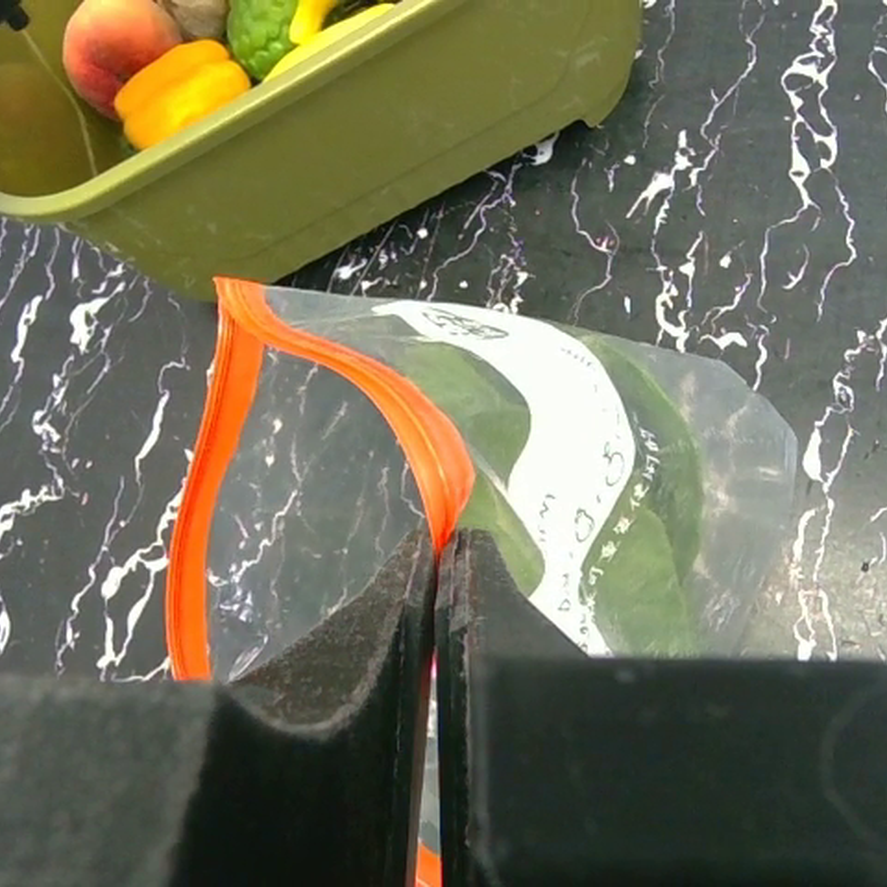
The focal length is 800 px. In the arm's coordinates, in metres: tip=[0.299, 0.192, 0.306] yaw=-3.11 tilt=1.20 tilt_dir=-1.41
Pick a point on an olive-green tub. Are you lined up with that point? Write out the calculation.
Olive-green tub: pixel (427, 97)
Where the gripper would land if lowered straight down: (633, 643)
Offset right in the picture ≈ -0.071 m
Offset up in the picture ≈ 0.264 m
Picture right, in the arm's axes = (cos(yaw), sin(yaw)) = (cos(-3.11), sin(-3.11)) = (-1.000, -0.032)
Picture up, in the arm's axes = (-sin(yaw), cos(yaw)) = (0.032, -1.000)
Move = offset right * picture right + offset up * picture up = -0.071 * (-1.000, -0.032) + 0.264 * (0.032, -1.000) = (0.079, -0.262) m
Target = tip + move = (0.299, 0.192) + (0.079, -0.262) = (0.378, -0.070) m
Distance to move = sqrt(0.079^2 + (-0.262)^2) = 0.274 m
Lined up (within 0.02 m)? 0.274 >= 0.02, so no
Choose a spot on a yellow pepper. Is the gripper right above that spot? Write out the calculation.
Yellow pepper: pixel (193, 82)
Where the gripper would land if lowered straight down: (633, 643)
Offset right in the picture ≈ -0.232 m
Offset up in the picture ≈ 0.333 m
Picture right, in the arm's axes = (cos(yaw), sin(yaw)) = (cos(-3.11), sin(-3.11)) = (-1.000, -0.032)
Picture up, in the arm's axes = (-sin(yaw), cos(yaw)) = (0.032, -1.000)
Move = offset right * picture right + offset up * picture up = -0.232 * (-1.000, -0.032) + 0.333 * (0.032, -1.000) = (0.243, -0.326) m
Target = tip + move = (0.299, 0.192) + (0.243, -0.326) = (0.542, -0.134) m
Distance to move = sqrt(0.243^2 + (-0.326)^2) = 0.407 m
Lined up (within 0.02 m)? 0.407 >= 0.02, so no
